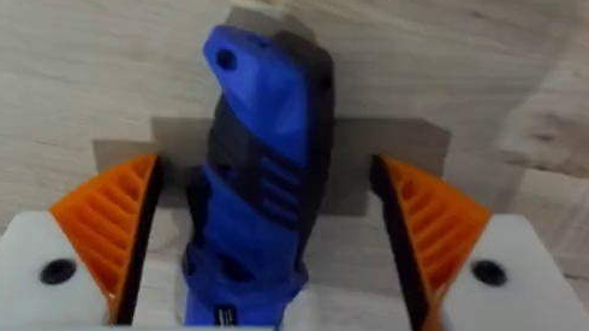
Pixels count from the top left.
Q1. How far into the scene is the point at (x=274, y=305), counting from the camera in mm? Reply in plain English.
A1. Roughly 203 mm from the viewpoint.

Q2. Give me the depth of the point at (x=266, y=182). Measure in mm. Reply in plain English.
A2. The point at (x=266, y=182) sits about 172 mm away.

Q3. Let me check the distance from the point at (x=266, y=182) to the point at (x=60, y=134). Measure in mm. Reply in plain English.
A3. Estimated: 97 mm.

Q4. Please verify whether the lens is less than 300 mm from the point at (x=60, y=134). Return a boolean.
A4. True

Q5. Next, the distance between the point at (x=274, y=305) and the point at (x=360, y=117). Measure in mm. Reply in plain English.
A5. It's about 94 mm.

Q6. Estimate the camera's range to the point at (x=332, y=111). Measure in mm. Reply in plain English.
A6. 181 mm.

